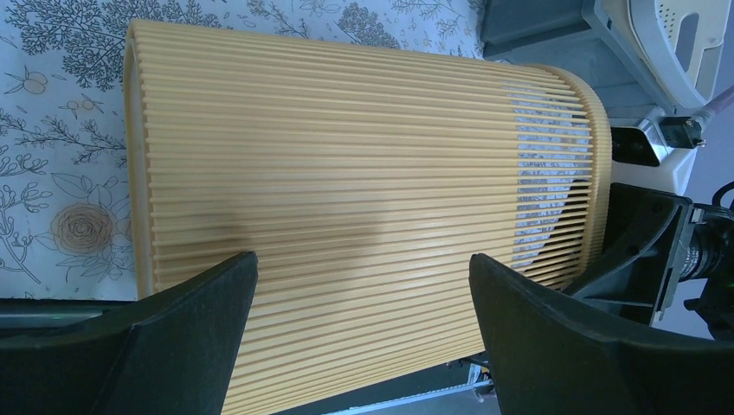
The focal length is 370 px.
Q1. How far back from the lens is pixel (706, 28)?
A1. Roughly 25.6 inches.

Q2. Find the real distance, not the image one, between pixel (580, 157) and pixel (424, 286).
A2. Roughly 6.0 inches.

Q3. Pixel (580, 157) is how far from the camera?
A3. Roughly 10.2 inches.

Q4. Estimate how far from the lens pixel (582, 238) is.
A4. Roughly 10.6 inches.

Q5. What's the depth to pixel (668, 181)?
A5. Roughly 10.6 inches.

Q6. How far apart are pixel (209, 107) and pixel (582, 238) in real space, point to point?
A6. Roughly 10.1 inches.

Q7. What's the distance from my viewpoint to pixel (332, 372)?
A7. Roughly 7.5 inches.

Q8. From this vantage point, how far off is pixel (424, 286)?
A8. Roughly 8.0 inches.

